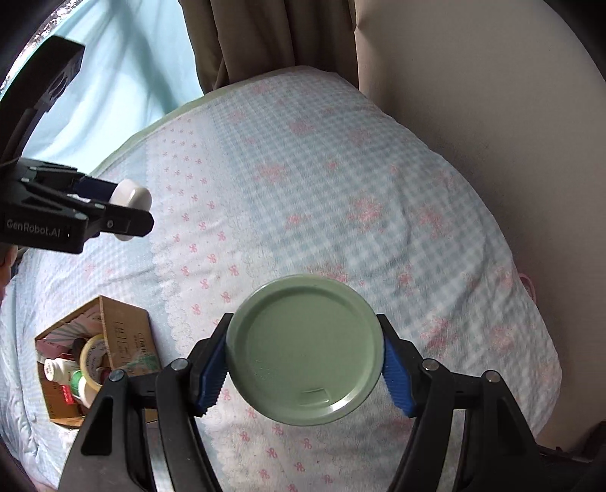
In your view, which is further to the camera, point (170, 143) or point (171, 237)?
point (170, 143)

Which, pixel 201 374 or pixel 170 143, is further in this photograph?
pixel 170 143

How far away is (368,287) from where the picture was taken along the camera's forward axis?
268mm

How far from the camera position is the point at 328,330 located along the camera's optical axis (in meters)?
0.091

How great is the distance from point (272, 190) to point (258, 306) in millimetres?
271

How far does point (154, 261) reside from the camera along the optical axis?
1.037 ft

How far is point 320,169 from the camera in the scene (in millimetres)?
337

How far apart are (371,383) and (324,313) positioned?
0.119 ft

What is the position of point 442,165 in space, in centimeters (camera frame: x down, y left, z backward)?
(-16.2, -24.1, -32.5)

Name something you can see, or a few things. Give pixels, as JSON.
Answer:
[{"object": "curtained window", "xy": [125, 64]}]

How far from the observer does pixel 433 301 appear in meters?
0.248

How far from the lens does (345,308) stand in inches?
3.65

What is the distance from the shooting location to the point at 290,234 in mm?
306

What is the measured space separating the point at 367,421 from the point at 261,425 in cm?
12.4

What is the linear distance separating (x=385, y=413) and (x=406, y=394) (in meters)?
0.200

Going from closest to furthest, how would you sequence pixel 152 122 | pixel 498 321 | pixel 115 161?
pixel 498 321 < pixel 115 161 < pixel 152 122

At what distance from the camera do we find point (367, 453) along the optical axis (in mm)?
190

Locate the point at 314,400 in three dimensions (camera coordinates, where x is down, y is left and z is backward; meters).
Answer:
(0.059, -0.005, -0.085)
